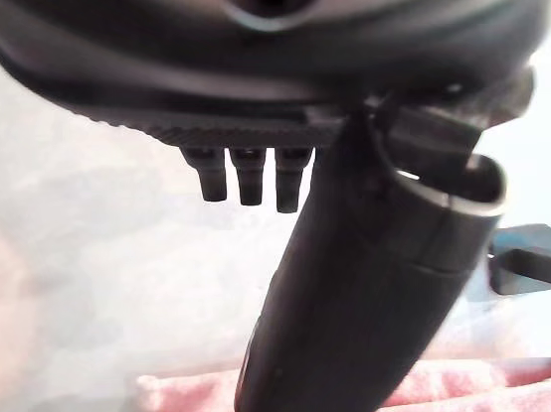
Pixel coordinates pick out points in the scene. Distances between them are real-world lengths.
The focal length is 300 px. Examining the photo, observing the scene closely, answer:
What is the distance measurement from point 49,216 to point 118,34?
1.002ft

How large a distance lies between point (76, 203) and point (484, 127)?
325 millimetres

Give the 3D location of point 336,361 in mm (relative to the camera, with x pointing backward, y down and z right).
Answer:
(-67, 35, 14)

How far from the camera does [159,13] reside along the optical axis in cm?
4.8

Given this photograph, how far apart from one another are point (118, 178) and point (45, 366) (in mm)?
202

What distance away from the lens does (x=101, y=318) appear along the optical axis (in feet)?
0.967

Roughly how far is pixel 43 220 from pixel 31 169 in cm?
4.9

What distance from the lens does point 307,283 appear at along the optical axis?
65mm

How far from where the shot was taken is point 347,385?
0.223 ft

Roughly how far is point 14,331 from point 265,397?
1.119 feet

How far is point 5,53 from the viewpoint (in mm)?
63

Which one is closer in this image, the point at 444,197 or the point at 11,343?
the point at 444,197

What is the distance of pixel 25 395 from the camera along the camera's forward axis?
299 millimetres

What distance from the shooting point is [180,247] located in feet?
0.945

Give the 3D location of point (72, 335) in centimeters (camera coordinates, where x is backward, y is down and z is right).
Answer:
(-29.8, 12.6, -19.8)

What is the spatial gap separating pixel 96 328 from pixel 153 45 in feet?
1.056

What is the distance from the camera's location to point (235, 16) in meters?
0.047

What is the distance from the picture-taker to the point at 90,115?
6.9 cm

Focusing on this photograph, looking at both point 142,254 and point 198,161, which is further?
point 142,254

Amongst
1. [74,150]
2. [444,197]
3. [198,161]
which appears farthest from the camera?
[74,150]

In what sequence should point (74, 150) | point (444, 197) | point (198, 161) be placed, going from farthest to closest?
point (74, 150) → point (198, 161) → point (444, 197)

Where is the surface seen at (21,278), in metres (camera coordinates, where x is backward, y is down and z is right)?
(-0.296, 0.070, -0.245)

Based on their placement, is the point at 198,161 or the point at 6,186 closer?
the point at 198,161
